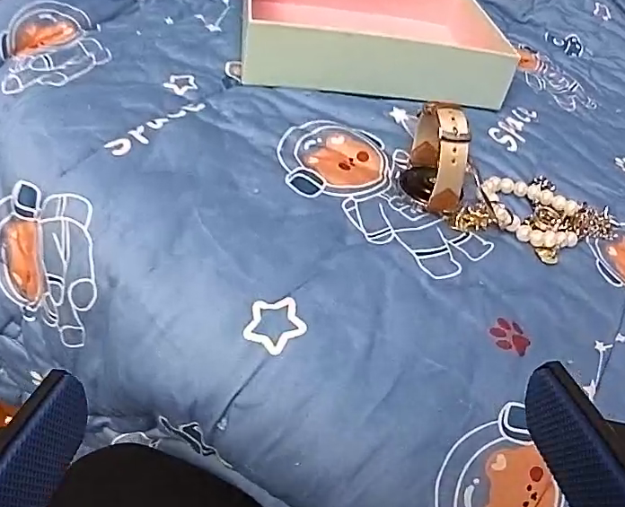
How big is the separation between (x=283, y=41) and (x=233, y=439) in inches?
9.68

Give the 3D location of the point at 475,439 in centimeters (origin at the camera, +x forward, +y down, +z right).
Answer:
(21.4, 7.8, 6.8)

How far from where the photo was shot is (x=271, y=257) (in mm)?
259

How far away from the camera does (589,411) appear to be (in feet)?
0.293

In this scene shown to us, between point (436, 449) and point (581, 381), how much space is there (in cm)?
8.6

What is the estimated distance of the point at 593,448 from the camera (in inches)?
3.21

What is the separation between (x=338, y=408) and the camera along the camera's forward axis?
0.719 feet

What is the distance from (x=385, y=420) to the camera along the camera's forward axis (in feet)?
0.714

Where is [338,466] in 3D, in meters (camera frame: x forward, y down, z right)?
(0.210, 0.086, 0.011)

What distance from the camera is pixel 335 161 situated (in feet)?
1.041

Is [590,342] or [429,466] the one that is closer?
[429,466]

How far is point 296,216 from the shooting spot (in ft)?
0.923

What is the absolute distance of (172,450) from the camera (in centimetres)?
27.5

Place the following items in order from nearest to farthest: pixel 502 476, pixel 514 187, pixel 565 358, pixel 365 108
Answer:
1. pixel 502 476
2. pixel 565 358
3. pixel 514 187
4. pixel 365 108

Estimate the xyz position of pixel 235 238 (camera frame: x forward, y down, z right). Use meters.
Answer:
(0.262, -0.007, -0.037)

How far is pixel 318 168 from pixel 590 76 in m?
0.354

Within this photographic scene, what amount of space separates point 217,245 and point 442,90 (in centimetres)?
21.7

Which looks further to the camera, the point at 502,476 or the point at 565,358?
the point at 565,358

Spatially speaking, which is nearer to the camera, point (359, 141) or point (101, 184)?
point (101, 184)

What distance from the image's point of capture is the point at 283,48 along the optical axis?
343mm

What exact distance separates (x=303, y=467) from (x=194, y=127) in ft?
0.655

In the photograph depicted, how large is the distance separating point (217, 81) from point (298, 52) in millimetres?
60

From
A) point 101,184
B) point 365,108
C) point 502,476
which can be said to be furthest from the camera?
point 365,108
